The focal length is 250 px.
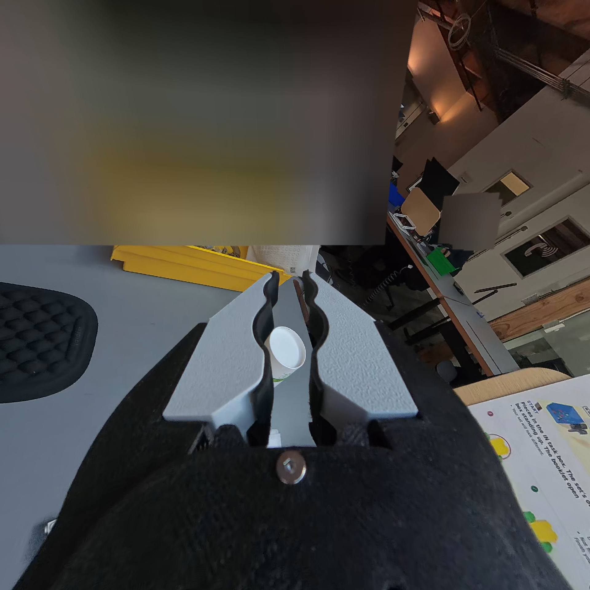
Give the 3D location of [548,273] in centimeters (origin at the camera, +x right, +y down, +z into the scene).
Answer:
(345.4, -28.6, 336.7)

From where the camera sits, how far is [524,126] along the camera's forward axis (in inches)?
149.56

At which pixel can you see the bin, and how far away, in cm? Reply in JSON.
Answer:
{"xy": [191, 265], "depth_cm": 40.0}

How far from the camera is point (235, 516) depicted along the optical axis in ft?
0.144

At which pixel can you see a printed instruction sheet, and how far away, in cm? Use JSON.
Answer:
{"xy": [542, 463], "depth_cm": 31.0}

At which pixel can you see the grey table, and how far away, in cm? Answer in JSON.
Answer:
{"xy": [143, 319], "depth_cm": 36.2}

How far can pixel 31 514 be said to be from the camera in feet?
0.702

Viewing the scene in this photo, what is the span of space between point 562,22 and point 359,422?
18.783ft

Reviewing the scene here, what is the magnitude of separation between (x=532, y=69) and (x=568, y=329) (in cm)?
370.8

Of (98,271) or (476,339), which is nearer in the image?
(98,271)

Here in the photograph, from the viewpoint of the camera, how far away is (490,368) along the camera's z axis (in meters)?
1.295

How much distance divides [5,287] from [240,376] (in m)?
0.362

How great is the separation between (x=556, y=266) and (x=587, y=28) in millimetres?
2826

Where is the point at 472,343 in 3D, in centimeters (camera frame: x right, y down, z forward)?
(98.5, 26.6, 137.2)

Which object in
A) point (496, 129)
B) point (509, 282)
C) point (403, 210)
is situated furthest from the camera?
point (496, 129)

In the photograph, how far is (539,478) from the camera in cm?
30.7

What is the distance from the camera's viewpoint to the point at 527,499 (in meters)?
0.306

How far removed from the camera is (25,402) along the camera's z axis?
248 millimetres

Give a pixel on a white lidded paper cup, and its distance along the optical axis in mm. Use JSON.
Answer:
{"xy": [287, 348], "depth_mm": 336}

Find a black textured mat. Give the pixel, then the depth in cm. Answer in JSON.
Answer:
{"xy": [41, 338], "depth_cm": 26.7}

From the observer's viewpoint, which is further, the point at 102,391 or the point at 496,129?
the point at 496,129

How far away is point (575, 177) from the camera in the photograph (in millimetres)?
3307
